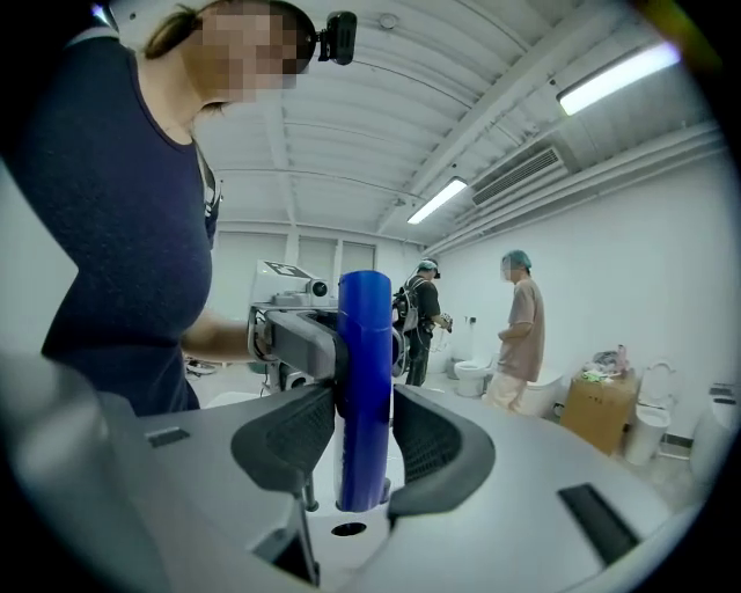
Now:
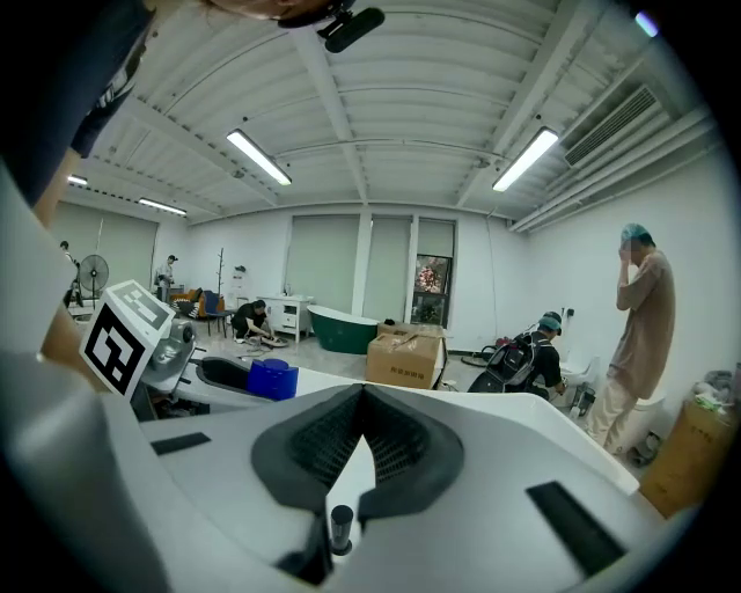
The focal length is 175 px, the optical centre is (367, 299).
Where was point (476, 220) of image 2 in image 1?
[393, 245]
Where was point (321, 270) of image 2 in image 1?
[246, 290]
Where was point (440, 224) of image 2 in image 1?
[362, 247]
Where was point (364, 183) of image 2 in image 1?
[294, 207]
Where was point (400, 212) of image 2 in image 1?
[325, 235]
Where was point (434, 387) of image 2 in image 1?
hidden
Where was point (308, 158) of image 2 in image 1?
[242, 177]
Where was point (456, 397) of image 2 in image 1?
hidden
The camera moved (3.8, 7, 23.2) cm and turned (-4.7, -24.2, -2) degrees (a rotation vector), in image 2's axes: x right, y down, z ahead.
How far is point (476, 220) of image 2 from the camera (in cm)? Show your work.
Same point in image 1: (393, 245)
Lens distortion: too large to triangulate
Estimated depth ~ 291.7 cm
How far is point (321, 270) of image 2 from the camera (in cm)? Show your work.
Same point in image 1: (246, 290)
Lens distortion: too large to triangulate
Estimated depth ~ 347.2 cm
